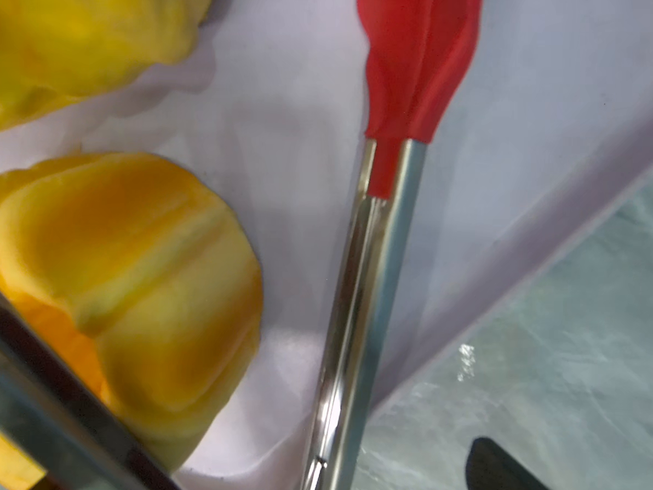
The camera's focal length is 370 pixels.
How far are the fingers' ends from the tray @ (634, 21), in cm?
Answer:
13.2
